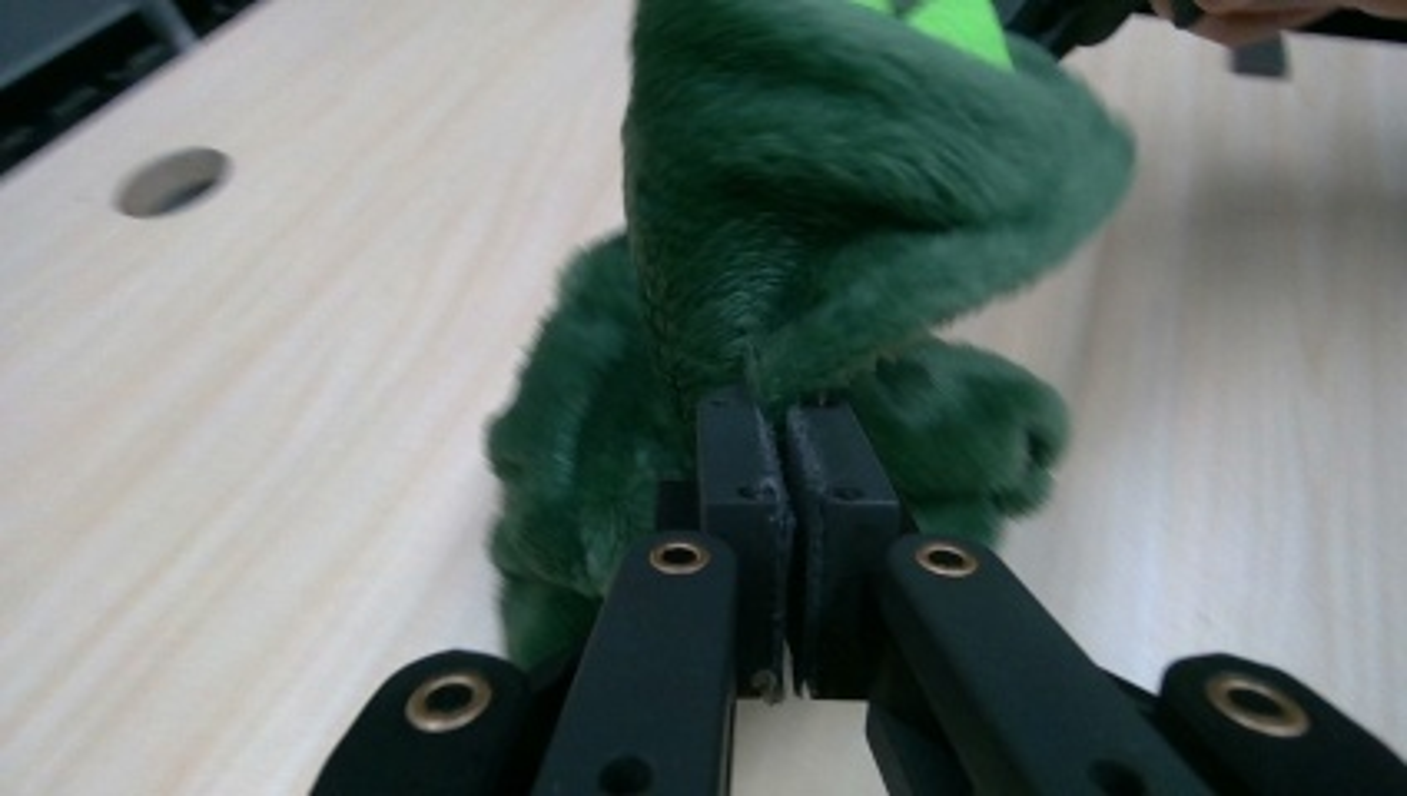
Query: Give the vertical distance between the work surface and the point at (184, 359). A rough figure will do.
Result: Its height is 0.00 m.
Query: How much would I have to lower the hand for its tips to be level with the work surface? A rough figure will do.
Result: I'd estimate 0.09 m.
